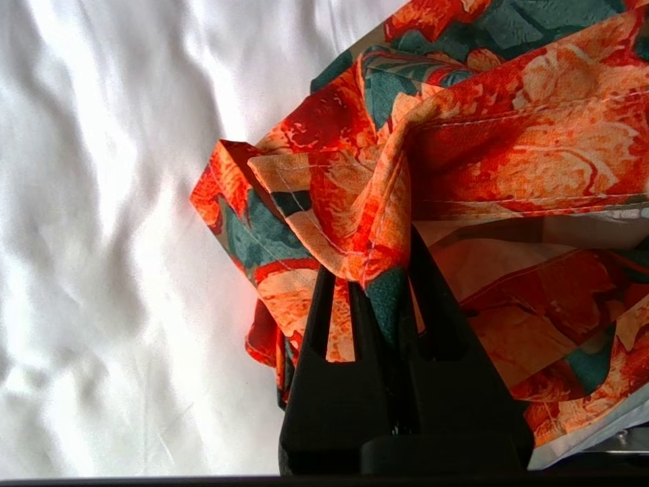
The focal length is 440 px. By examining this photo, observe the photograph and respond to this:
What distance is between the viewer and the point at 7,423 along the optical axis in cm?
21.8

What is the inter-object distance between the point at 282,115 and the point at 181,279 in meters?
0.098

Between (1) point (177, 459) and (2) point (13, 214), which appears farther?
(1) point (177, 459)

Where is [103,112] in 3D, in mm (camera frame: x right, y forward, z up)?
(-100, 201, 60)

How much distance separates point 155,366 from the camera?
0.231 meters

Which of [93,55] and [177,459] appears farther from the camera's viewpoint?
[177,459]

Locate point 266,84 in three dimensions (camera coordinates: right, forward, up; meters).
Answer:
(-0.028, 0.215, 0.078)

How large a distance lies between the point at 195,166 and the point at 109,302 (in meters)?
0.080

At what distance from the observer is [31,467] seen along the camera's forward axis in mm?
228

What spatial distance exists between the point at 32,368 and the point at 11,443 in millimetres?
43

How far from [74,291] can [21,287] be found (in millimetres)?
22

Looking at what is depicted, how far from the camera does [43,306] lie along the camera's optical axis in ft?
0.691

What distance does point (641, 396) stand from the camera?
30.3 cm

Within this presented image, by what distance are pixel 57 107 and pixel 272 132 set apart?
0.096 meters

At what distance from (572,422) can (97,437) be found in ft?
0.976

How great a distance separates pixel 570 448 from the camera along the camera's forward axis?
306mm

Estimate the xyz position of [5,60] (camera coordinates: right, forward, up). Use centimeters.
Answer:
(-13.5, 18.8, 7.8)

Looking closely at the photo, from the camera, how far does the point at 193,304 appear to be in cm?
22.9

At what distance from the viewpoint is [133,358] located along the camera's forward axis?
0.745 ft

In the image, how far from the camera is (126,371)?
0.747 feet
